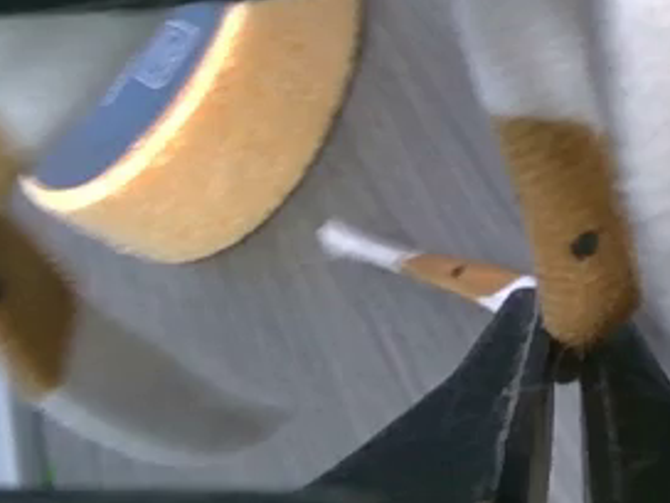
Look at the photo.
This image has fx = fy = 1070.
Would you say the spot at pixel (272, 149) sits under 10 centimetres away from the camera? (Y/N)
N
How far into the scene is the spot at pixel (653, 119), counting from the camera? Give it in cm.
9.6
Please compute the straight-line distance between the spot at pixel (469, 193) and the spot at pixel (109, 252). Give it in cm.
15.0
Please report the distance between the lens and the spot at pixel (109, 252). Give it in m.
0.357
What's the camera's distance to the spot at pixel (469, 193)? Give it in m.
0.244
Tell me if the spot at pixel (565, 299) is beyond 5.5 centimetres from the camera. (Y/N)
Y
